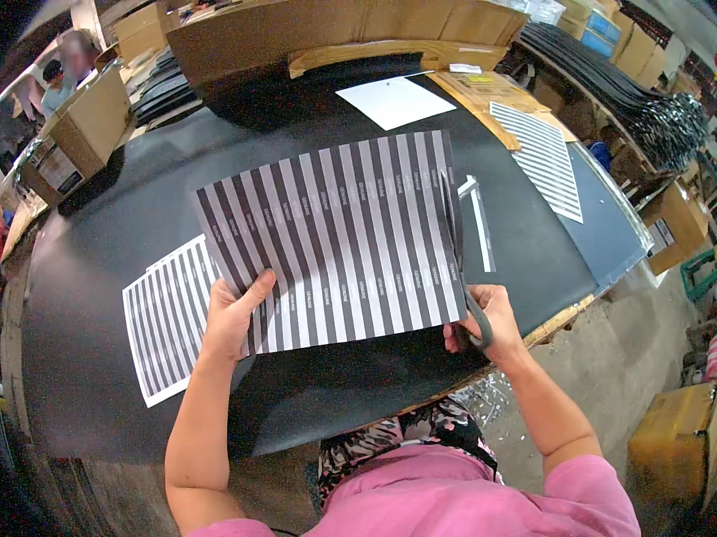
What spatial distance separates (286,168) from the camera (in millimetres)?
228

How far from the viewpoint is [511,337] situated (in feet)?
0.838

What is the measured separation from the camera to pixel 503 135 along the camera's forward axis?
1.602 feet

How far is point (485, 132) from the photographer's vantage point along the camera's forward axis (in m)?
0.495

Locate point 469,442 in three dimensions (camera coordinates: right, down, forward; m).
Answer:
(0.208, 0.339, 0.421)

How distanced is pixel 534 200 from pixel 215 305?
0.520 meters

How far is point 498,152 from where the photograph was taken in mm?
472

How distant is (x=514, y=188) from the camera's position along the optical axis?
0.428 metres

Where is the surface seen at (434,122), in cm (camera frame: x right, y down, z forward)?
(15.7, -31.2, 51.1)

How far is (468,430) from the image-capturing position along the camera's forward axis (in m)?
0.446

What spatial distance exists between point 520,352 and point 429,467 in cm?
24.7

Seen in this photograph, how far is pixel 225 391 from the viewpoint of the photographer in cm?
26.3

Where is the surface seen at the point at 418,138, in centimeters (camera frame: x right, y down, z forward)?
(5.6, -12.6, 23.9)

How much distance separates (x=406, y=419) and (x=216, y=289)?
0.446 meters

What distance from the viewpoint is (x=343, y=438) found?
0.447 m

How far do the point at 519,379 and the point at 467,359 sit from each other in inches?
2.82

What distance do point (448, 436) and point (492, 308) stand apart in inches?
13.04
